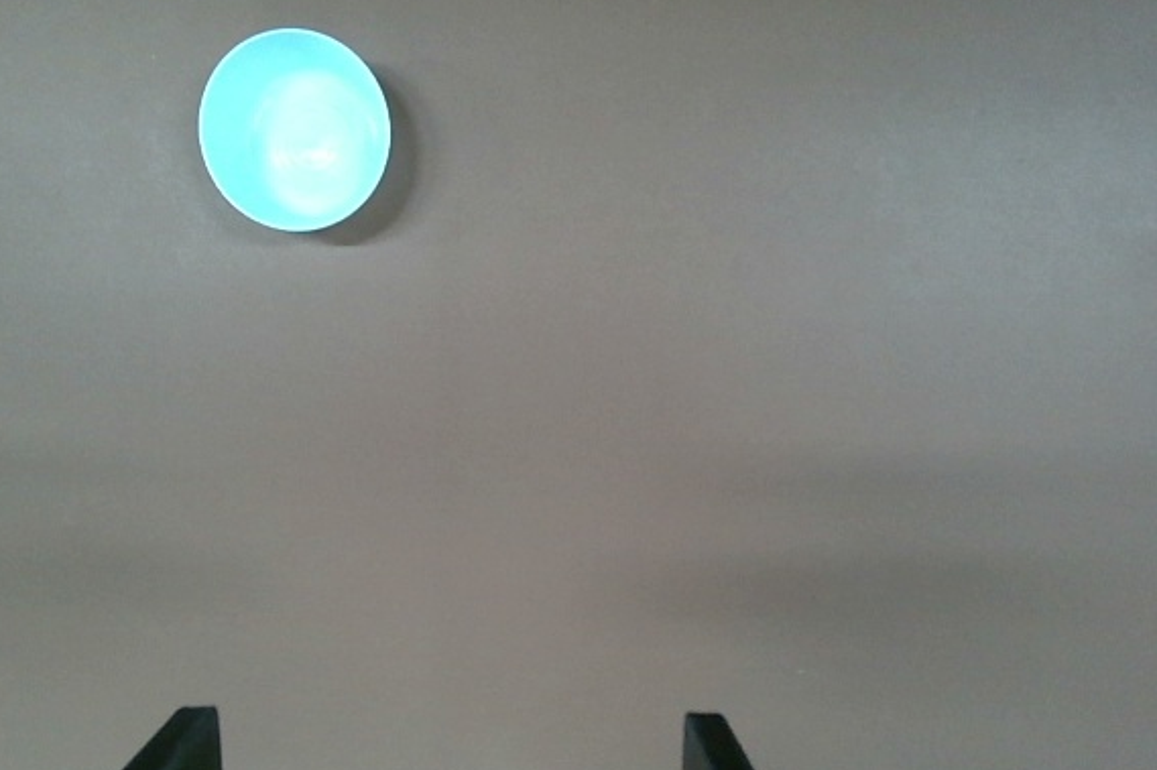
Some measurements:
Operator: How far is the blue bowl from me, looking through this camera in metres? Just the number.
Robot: 0.519
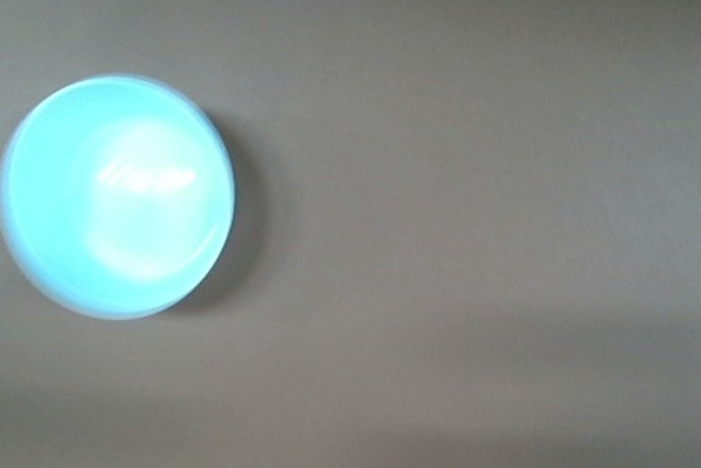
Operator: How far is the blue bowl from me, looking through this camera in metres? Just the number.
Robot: 0.365
